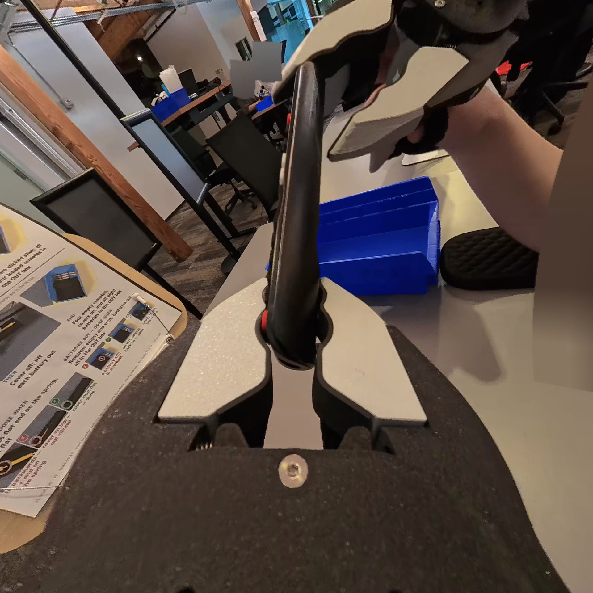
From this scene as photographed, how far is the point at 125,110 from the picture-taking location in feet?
14.91

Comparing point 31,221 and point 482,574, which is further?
point 31,221

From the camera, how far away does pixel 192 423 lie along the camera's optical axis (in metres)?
0.06

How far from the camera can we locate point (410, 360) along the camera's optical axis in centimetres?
8.0

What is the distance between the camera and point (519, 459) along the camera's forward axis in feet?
0.80

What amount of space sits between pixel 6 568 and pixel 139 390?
7.791 feet

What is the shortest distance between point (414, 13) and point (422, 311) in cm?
33.9

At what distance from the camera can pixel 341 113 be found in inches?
63.28

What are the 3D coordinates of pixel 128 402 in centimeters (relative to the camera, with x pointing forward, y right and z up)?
(6.5, -4.4, -2.8)

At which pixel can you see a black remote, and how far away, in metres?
(298,205), 0.104 metres

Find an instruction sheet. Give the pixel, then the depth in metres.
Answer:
(64, 337), 0.333 metres

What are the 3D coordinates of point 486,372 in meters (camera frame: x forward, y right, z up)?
(0.303, 0.231, -0.093)

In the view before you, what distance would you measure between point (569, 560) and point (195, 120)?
2720mm

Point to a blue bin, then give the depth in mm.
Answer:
[381, 244], 544 mm

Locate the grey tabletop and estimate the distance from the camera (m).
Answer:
[449,353], 0.337 m

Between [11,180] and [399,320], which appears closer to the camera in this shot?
[399,320]

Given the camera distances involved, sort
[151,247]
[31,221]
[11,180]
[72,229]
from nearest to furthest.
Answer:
[31,221] < [72,229] < [151,247] < [11,180]

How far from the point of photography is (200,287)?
2422 millimetres

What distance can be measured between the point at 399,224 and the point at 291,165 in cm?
49.3

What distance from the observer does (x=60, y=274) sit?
349mm

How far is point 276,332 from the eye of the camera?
0.286 feet
